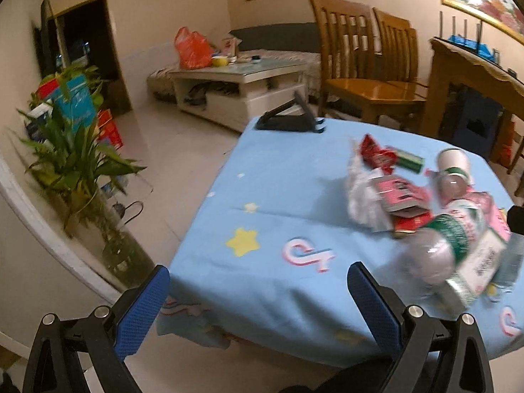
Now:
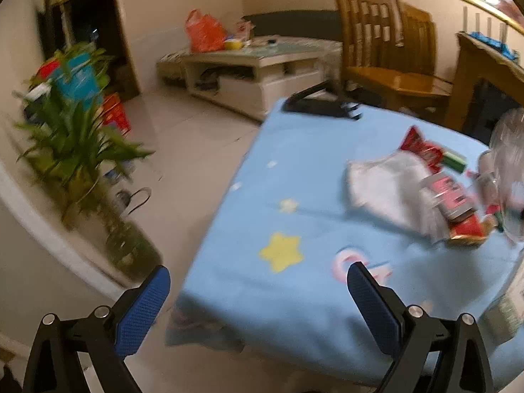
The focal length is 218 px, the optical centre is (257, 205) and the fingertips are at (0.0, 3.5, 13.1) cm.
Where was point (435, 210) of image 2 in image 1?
[374, 205]
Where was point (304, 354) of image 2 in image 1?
[260, 321]
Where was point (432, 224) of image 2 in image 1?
[371, 216]
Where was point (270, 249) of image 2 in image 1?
[234, 240]
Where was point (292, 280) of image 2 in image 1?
[250, 262]
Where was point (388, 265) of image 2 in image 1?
[330, 252]
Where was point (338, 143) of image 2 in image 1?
[299, 155]
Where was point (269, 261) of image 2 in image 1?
[232, 249]
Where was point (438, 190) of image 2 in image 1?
[382, 188]
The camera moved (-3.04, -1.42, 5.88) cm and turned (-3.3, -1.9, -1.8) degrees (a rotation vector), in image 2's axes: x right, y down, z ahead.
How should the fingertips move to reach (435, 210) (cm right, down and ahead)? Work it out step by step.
Match in image 1: (374, 205)
Lens distortion: too large to triangulate
Depth: about 16.2 cm
Right of the camera: about 17.5 cm
Down from the camera: about 0.5 cm
Offset = (right, down, depth) - fingertips = (17.5, 0.5, 16.2) - (0.0, 3.5, 13.1) = (17.5, -3.0, 3.1) cm
Is that point where the fingertips would close? no
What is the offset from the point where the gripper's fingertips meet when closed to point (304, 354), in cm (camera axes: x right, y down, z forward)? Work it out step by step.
Match in image 1: (260, 321)
Lens distortion: too large to triangulate
Depth: about 14.2 cm
Right of the camera: about 3.8 cm
Down from the camera: about 11.9 cm
Offset = (right, down, depth) - fingertips = (3.8, 11.9, 14.2) - (0.0, 3.5, 13.1) = (3.8, 8.4, 1.1) cm
Is that point where the fingertips would close? no
